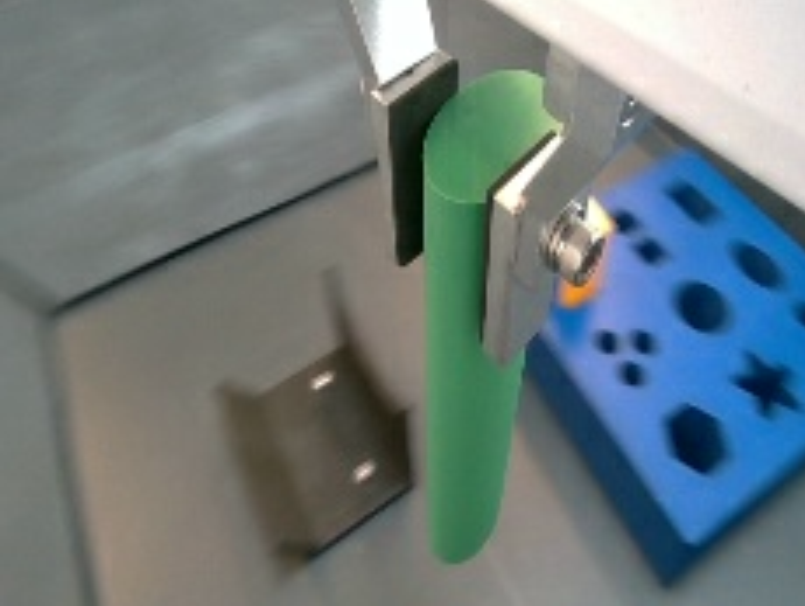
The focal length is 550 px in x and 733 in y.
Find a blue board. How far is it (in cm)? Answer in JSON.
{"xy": [715, 359], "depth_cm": 40.2}
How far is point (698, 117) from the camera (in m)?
0.069
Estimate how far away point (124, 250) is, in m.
0.517
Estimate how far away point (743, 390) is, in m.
0.413
